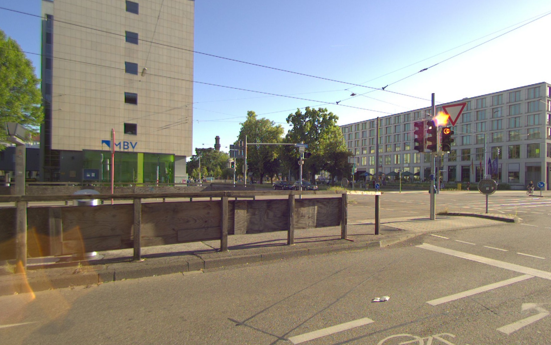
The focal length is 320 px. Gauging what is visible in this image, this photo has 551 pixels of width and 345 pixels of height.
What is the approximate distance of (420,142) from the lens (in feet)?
36.7

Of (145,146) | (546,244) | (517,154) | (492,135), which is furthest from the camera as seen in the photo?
(492,135)

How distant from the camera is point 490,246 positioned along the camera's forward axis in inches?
269

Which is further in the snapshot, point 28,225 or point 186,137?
point 186,137

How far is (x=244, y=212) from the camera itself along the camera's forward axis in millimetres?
6087

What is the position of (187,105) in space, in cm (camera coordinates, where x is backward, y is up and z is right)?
(-3947, 788, -1081)

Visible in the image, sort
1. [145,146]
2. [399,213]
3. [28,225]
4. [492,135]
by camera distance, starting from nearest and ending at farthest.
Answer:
[28,225], [399,213], [145,146], [492,135]

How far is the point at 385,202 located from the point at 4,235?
18064mm

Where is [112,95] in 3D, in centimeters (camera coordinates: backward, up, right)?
(-3580, 815, -1793)

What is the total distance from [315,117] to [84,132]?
143 ft

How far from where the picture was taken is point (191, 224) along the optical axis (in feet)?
18.3

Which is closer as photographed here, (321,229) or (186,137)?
(321,229)

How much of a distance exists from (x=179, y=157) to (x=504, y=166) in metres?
75.2

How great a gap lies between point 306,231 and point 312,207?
1.38 m

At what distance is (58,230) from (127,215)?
897 mm

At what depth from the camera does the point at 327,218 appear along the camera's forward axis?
22.9 ft

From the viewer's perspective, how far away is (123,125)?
40.4 meters

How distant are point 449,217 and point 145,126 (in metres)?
34.4

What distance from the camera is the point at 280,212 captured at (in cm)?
641

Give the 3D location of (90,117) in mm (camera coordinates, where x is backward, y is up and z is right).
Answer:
(-34815, 5656, -19705)

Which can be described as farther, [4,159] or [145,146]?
[4,159]

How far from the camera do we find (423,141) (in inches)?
457

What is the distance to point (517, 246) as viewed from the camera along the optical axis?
6.79 m
